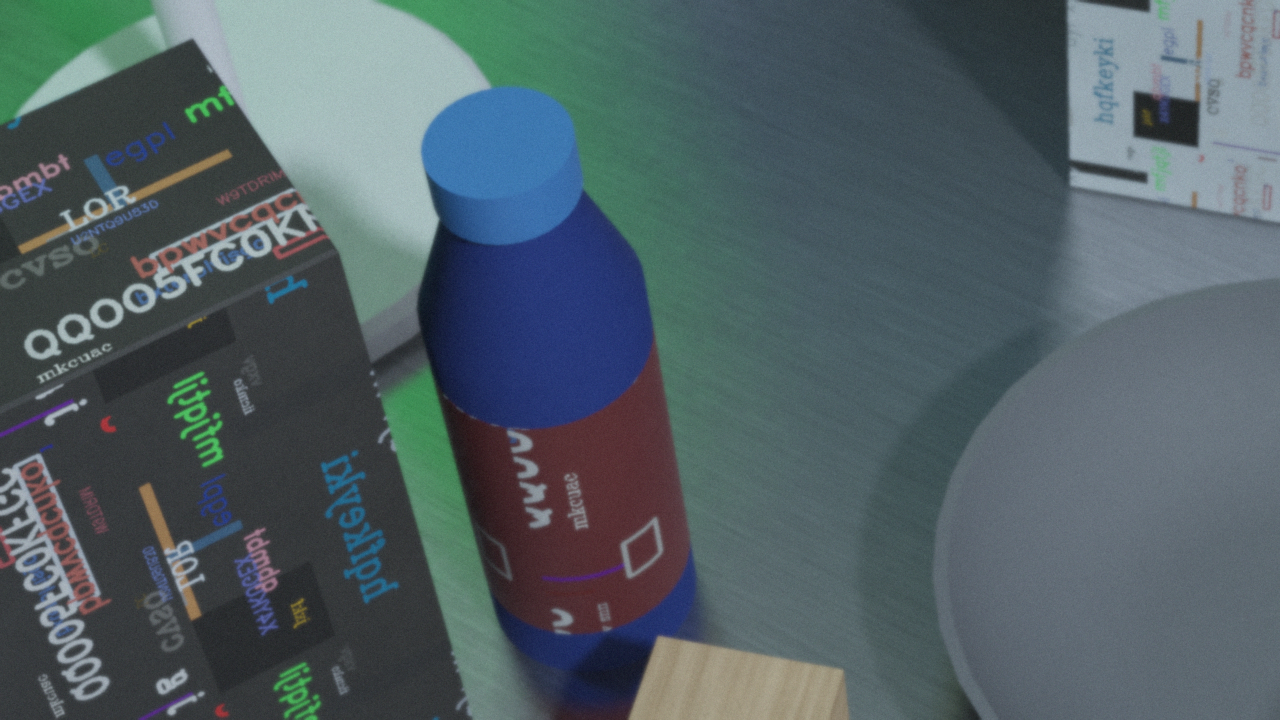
Find the distance between the bottle near x=551, y=389 and the camera. Measure in cm. Digits only.
Answer: 61.2
Please identify which of the point at x=597, y=456 and the point at x=1164, y=95 is nearest the camera.
Answer: point at x=597, y=456
Is the point at x=415, y=135 or is the point at x=475, y=480 the farther one from the camera?
Answer: point at x=415, y=135
Quick one: depth of the point at x=375, y=645 in cm? Digits only.
Answer: 63.0
From the camera, how far is the point at x=542, y=392 in cm? Digits only.
Answer: 61.3
Distance of the point at x=494, y=277 from the lens in cm? Digits only.
Answer: 59.9
I'm wondering how far the point at x=375, y=645 is from the bottle near x=551, y=389. Measure in cm. Digits only.
Answer: 6.7
